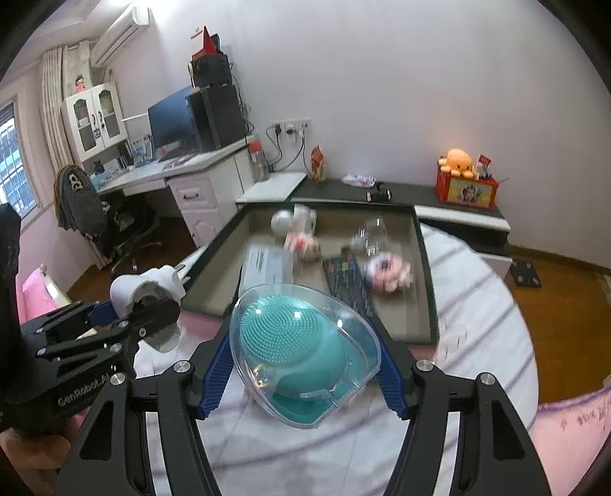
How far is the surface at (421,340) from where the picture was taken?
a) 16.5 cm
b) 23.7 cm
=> a
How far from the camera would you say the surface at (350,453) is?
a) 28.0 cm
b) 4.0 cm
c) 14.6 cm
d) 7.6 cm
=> c
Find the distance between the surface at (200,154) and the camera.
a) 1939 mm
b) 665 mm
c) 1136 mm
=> c
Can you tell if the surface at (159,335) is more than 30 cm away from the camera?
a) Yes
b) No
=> b
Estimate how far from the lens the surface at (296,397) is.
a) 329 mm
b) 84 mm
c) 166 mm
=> b
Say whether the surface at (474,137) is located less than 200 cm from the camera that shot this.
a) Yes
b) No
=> a
